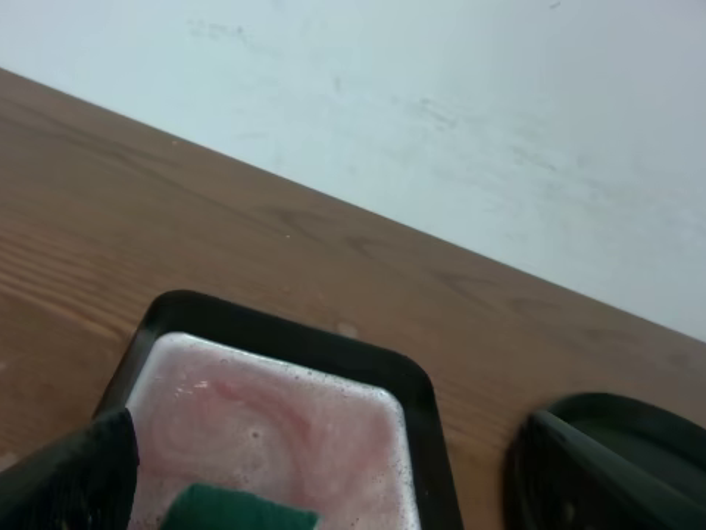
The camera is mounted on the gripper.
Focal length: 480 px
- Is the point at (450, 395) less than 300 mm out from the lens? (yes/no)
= no
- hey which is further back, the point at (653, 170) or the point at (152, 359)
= point at (653, 170)
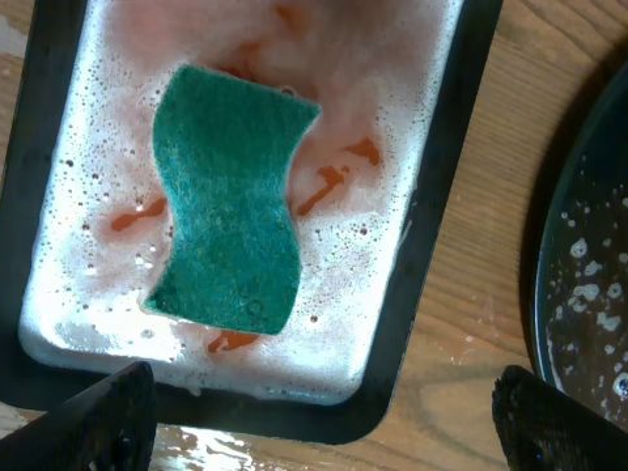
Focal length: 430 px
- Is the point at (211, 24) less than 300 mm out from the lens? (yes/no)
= yes
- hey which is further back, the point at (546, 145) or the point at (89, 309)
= point at (546, 145)
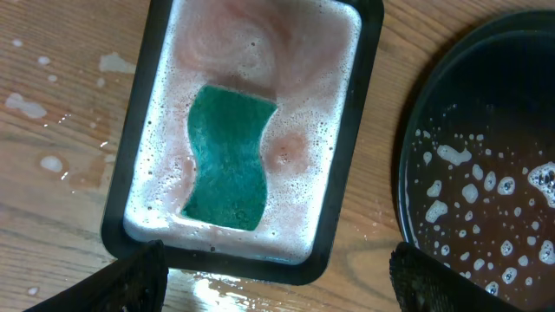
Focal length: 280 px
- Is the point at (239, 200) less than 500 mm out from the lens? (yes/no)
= yes
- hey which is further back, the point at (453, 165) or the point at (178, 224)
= point at (453, 165)
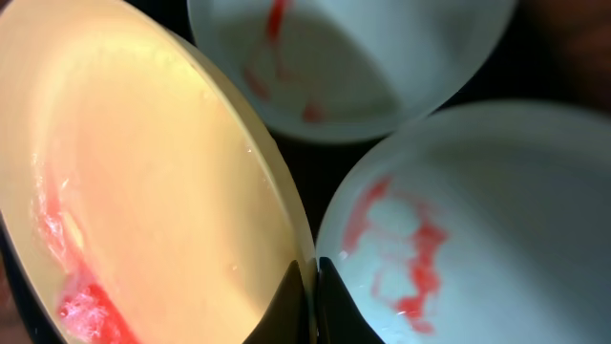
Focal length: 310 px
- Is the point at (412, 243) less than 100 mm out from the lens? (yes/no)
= no
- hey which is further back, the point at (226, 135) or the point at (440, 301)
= point at (440, 301)
